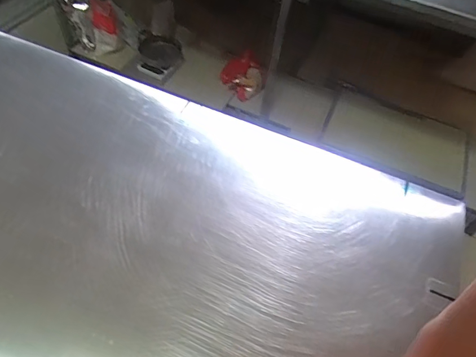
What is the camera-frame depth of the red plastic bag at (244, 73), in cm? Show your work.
Opposite edges: (230, 58), (255, 95)
True span across the line of sight ~ 19.7 cm
Apparent span = sqrt((255 - 230)**2 + (95 - 58)**2) = 45 px
Focal length ~ 370 px
Distance from the camera = focal length * true span / apparent span = 370 * 19.7 / 45 = 162.0 cm
